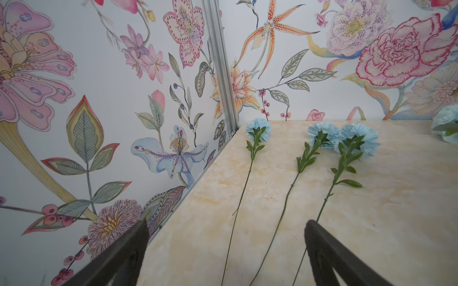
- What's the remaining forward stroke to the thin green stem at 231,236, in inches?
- About 3.6in.
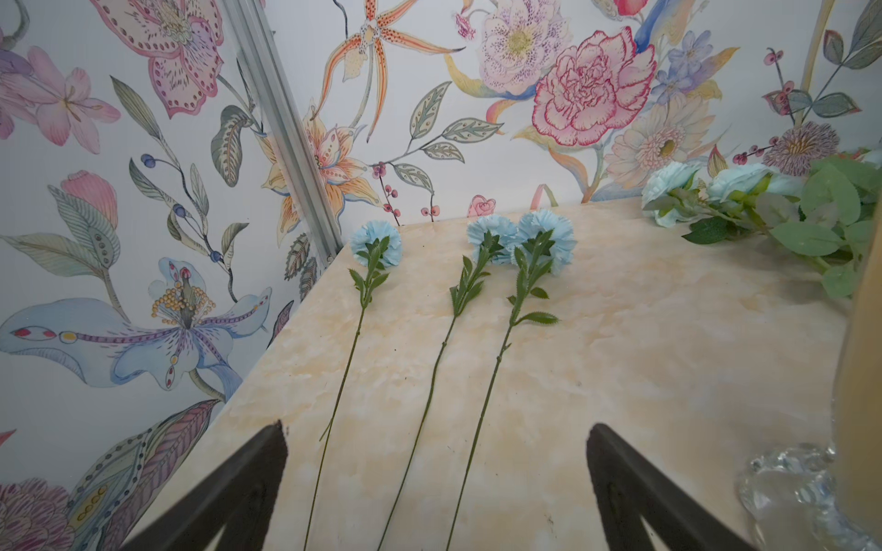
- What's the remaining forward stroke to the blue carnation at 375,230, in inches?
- About 13.0in.
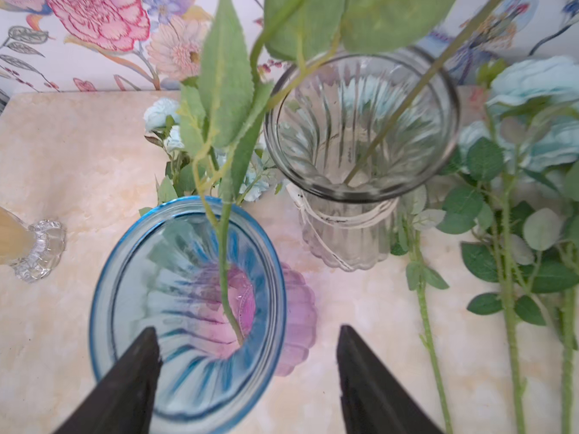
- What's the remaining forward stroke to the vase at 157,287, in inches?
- About 2.2in.
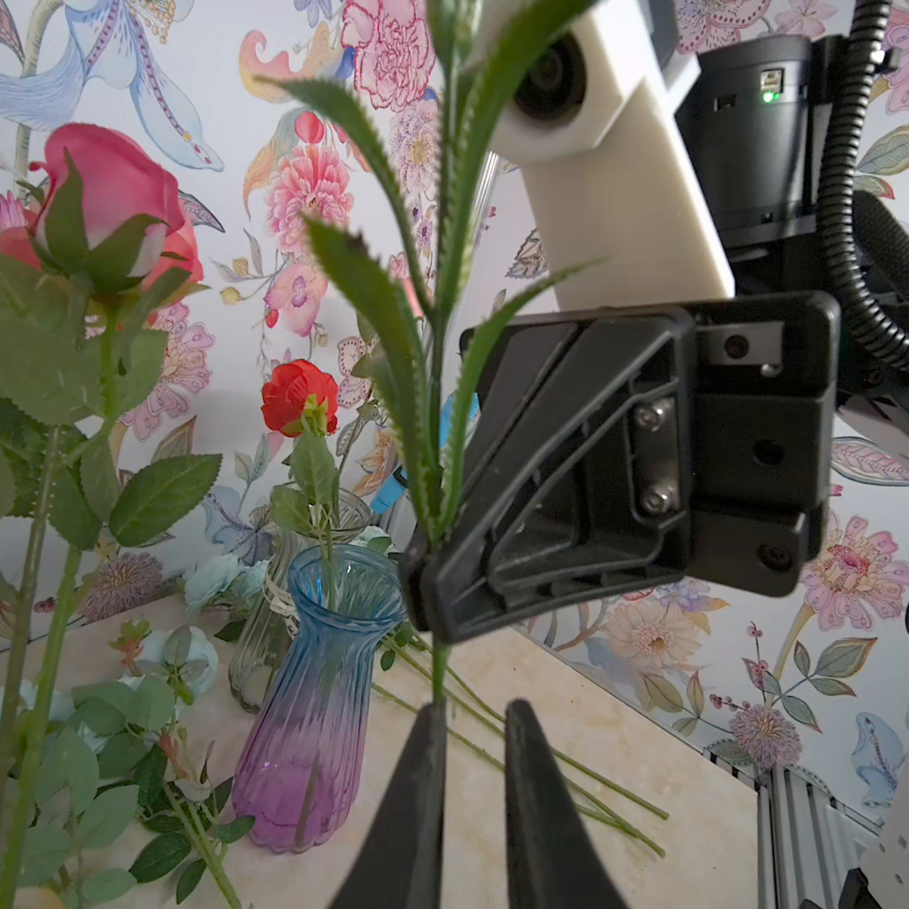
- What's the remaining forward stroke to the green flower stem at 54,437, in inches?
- About 4.1in.
